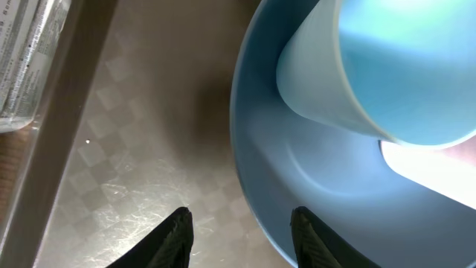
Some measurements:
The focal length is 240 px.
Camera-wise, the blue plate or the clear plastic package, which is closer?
The clear plastic package.

